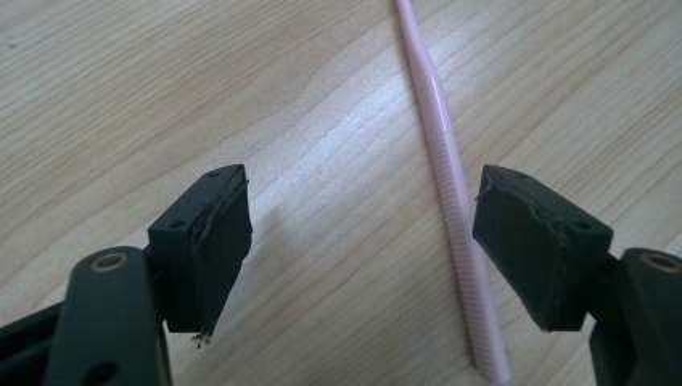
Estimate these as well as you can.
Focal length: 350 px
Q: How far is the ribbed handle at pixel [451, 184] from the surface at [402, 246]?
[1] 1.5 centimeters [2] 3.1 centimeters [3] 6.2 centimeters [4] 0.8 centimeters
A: [2]
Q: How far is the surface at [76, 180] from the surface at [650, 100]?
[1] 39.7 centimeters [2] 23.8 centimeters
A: [2]
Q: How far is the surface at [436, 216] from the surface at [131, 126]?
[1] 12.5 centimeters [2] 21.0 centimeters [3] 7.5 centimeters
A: [1]
